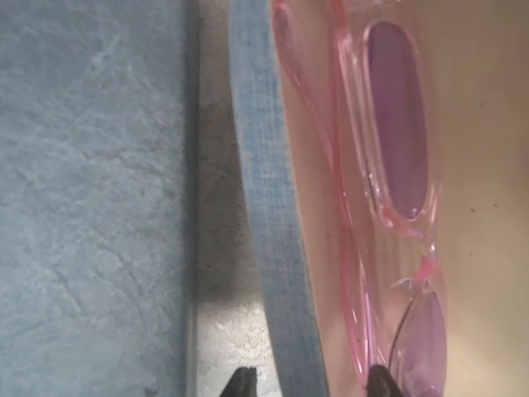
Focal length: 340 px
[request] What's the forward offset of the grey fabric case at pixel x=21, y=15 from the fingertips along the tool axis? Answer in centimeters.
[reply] 2.0 centimeters
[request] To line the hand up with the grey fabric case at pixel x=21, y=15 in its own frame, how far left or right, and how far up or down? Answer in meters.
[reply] left 0.066 meters, then up 0.085 meters
